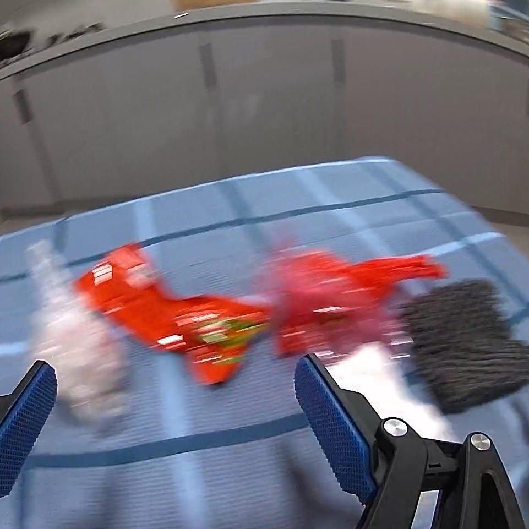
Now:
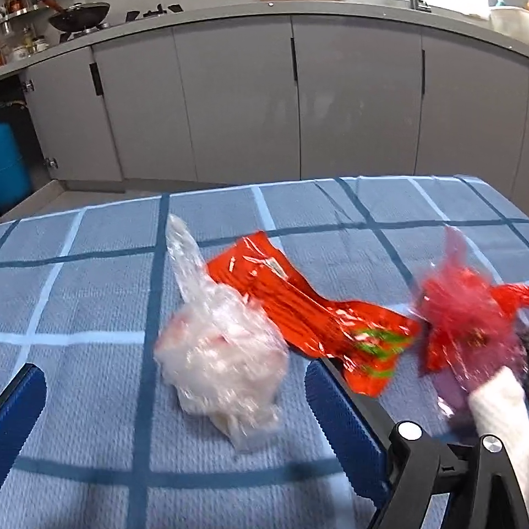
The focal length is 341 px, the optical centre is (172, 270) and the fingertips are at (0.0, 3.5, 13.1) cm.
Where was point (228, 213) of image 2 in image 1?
[112, 229]
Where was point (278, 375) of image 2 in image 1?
[114, 367]
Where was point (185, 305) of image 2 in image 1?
[43, 317]
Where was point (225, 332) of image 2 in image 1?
[70, 335]
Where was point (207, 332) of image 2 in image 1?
[56, 336]
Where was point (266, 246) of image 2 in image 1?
[134, 255]
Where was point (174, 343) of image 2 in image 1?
[37, 349]
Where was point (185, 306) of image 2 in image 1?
[43, 317]
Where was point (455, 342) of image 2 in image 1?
[307, 323]
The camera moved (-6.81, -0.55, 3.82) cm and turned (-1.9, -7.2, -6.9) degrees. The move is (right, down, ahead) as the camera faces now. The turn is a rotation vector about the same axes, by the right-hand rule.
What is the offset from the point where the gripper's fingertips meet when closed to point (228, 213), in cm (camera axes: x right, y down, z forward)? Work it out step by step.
Match in image 1: (112, 229)
Lens distortion: small
With the camera's turn undone = (112, 229) rotated by (1.9, 7.2, 6.9) degrees = (161, 214)
Shift in x = 161 - 228 = -67 px
Pixels from centre = 161 - 172 = -11 px
Depth = (focal length * move right - pixels from centre * move ahead) / shift = (341 * (-6.81) - (-11) * 3.82) / (-67) = (-2322.21 - (-42.02)) / (-67) = -2280.19 / (-67) = 34.0 cm
Right of the camera ≈ 5.7 cm
Down from the camera ≈ -5.8 cm
Offset = (right, down, depth) - fingertips = (5.7, -5.8, 34.0) - (0.0, 3.5, 13.1) = (5.7, -9.3, 20.9) cm
Between the fingers? no
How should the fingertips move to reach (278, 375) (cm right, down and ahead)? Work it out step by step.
Match in image 1: (114, 367)
Lens distortion: too large to triangulate
Depth by eye ≈ 14.6 cm
Right of the camera ≈ 4.9 cm
Down from the camera ≈ 4.8 cm
Offset = (right, down, depth) - fingertips = (4.9, 4.8, 14.6) - (0.0, 3.5, 13.1) = (4.9, 1.3, 1.5) cm
Between the fingers? maybe
